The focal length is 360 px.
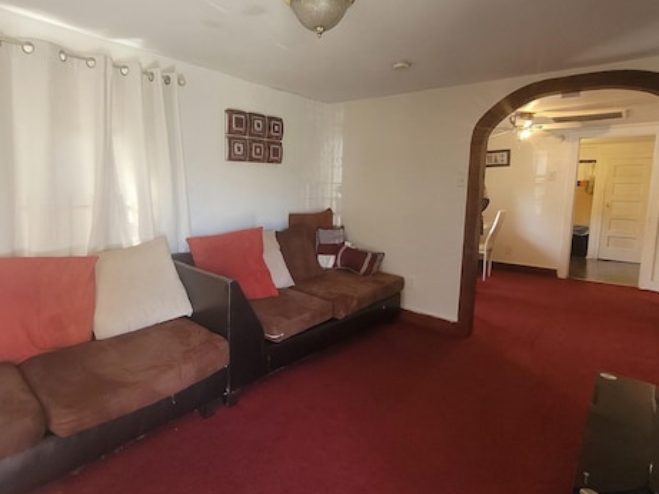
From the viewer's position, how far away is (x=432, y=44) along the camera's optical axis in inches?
86.3

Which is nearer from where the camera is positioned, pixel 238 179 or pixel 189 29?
pixel 189 29

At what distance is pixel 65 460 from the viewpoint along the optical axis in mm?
1428

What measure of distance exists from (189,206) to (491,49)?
7.72ft

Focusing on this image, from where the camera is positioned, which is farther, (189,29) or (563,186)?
(563,186)

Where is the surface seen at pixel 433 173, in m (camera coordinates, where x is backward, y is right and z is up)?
(-3.39, 0.93, 0.70)

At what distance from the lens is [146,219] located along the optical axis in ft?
7.62

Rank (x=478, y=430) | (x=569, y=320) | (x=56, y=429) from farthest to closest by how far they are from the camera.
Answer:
1. (x=569, y=320)
2. (x=478, y=430)
3. (x=56, y=429)

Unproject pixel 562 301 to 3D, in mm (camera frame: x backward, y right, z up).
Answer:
(-4564, 2649, -596)

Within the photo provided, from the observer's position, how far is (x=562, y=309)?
431 cm

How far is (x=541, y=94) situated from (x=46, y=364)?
3640 mm

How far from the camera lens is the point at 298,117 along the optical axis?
11.7 ft

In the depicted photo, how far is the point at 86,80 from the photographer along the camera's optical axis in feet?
6.44

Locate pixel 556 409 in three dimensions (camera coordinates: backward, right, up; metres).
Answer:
(-2.40, 1.32, -0.94)

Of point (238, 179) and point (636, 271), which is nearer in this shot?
point (238, 179)

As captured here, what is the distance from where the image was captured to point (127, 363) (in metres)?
1.67

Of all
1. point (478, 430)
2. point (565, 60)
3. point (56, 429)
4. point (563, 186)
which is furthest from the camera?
point (563, 186)

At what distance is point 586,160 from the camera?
6.96 m

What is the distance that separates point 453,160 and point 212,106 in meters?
2.15

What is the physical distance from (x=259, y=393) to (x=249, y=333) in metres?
0.45

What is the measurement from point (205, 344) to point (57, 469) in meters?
0.75

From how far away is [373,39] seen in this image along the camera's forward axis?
6.83 ft

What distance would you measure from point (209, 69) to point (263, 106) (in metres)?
0.64
